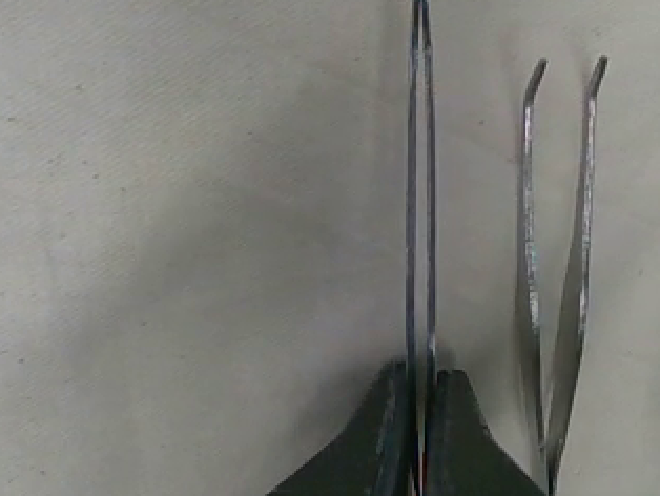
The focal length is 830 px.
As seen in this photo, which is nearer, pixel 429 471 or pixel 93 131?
pixel 429 471

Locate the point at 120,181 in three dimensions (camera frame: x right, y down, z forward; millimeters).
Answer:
(-31, -10, 130)

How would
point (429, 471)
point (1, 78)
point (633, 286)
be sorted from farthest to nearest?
point (633, 286), point (1, 78), point (429, 471)

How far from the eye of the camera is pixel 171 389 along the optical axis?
0.141 m

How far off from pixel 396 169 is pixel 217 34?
0.034 meters

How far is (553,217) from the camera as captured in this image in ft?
0.466

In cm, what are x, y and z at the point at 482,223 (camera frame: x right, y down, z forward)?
(2.6, -0.4, 14.0)

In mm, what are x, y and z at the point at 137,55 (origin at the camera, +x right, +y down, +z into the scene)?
(-27, -27, 125)

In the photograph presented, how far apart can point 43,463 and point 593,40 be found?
0.374 feet

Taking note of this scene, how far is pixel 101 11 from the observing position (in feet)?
0.402

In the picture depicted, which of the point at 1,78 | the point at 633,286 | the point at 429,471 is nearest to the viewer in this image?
the point at 429,471

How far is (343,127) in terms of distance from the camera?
132mm

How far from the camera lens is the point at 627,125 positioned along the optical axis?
0.455ft

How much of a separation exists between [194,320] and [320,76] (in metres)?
0.044

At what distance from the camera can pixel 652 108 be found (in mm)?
139

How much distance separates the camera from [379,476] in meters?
0.092

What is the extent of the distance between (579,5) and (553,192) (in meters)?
0.031

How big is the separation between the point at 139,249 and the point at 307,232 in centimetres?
2.6

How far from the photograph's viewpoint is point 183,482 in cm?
14.6

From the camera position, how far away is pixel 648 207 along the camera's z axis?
14.4 centimetres

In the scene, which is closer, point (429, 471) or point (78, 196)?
point (429, 471)

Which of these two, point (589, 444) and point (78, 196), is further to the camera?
point (589, 444)

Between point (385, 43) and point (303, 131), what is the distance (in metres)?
0.019
